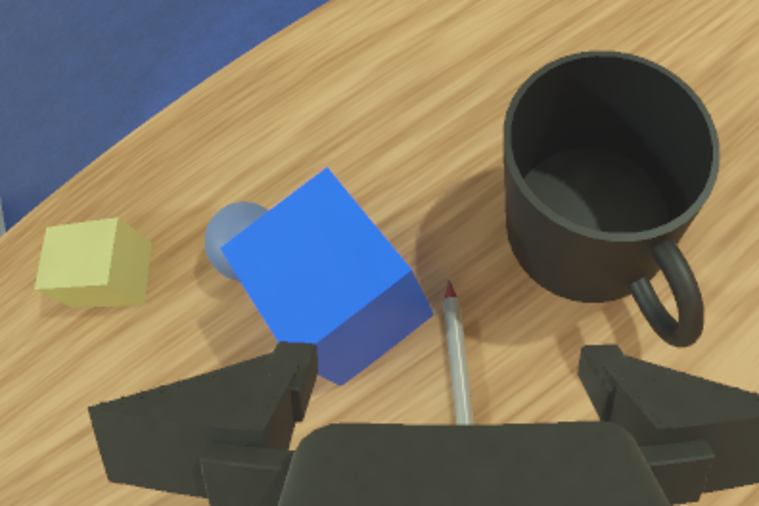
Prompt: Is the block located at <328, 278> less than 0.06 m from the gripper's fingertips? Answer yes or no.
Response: no

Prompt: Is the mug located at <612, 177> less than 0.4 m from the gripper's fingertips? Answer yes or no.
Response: yes

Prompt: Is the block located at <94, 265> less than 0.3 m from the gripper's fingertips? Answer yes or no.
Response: yes

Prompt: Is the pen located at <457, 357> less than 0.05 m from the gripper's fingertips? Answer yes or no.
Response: no

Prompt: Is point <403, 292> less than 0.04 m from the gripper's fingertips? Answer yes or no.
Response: no

